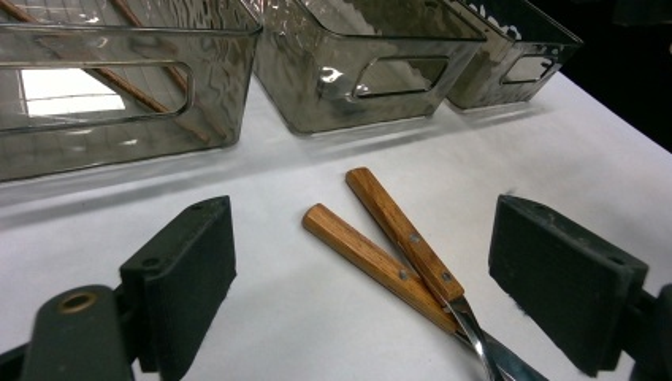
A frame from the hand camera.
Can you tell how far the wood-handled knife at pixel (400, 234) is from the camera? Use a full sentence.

From the lens, the wood-handled knife at pixel (400, 234) is about 19.2 centimetres away.

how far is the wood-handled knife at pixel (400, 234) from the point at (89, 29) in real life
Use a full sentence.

The Euclidean distance from the point at (89, 29) to the wood-handled knife at pixel (400, 234) measures 16.4 centimetres.

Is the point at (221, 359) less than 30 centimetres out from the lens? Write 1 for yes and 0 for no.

1

